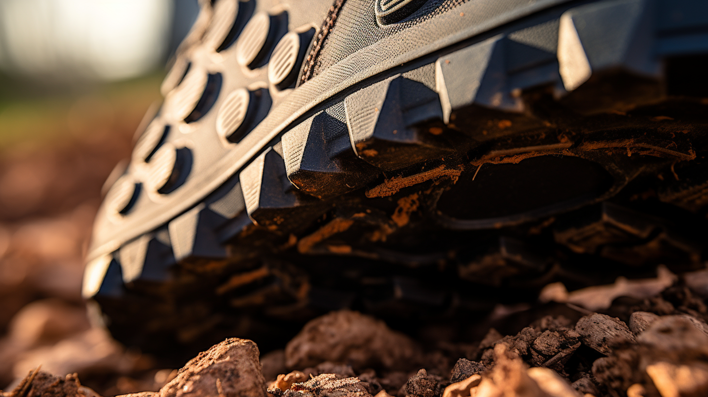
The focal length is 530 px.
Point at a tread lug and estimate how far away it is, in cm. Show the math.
Location: (627, 237)
Endpoints: (557, 226), (701, 250)
Span in the image = sqrt((701 - 557)**2 + (250 - 226)**2) = 146 px
Physical span ~ 2.8 cm
Depth = focal length * physical span / span in the image = 530 * 2.8 / 146 = 10.2 cm
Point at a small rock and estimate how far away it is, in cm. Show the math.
Location: (350, 342)
Endpoints: (288, 342), (417, 347)
Span in the image = sqrt((417 - 288)**2 + (347 - 342)**2) = 129 px
Physical span ~ 2.6 cm
Depth = focal length * physical span / span in the image = 530 * 2.6 / 129 = 10.7 cm
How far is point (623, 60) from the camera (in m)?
0.062
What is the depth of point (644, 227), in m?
0.096
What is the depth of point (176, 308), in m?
0.121
